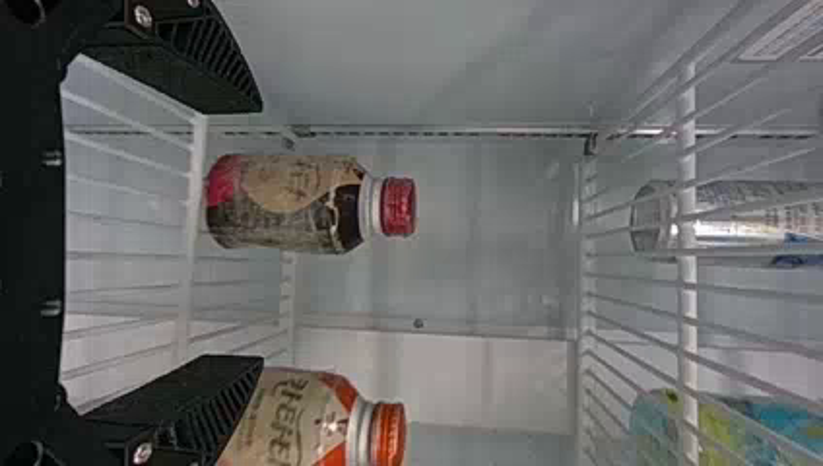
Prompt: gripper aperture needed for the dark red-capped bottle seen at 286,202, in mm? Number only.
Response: 59

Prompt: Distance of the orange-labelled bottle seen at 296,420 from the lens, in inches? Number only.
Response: 9.5

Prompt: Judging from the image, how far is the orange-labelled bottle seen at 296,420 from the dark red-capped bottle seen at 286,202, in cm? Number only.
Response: 12.6

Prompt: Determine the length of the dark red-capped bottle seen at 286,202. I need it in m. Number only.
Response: 0.129

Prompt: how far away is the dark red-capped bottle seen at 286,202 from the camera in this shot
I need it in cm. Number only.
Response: 24.8

